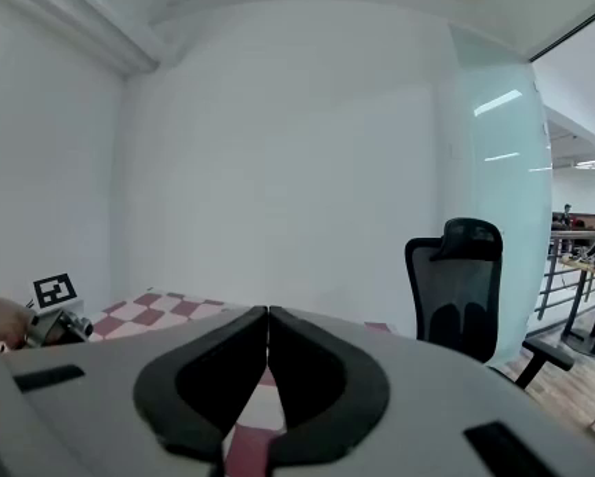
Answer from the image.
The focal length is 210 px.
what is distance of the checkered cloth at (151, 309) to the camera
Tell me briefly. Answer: Close to 0.499 m.
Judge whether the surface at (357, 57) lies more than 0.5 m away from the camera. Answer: yes
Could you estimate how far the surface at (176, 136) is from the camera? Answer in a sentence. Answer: The surface at (176, 136) sits about 1.076 m away.
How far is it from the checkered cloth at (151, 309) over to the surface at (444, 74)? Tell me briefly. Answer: approx 1.826 m
